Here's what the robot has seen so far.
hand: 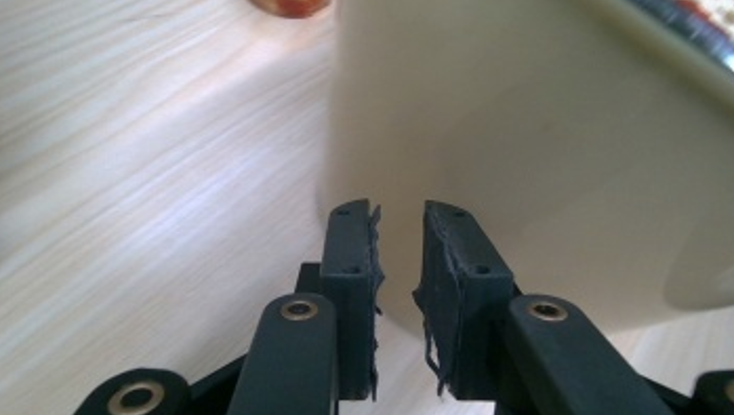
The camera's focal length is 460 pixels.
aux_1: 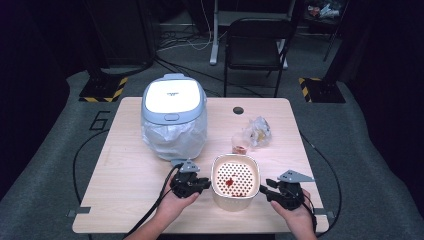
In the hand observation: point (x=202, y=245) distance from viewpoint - 0.162 m
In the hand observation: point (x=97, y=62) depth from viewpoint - 0.193 m
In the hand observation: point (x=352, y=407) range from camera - 0.147 m
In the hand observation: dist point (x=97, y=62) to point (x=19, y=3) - 0.048 m
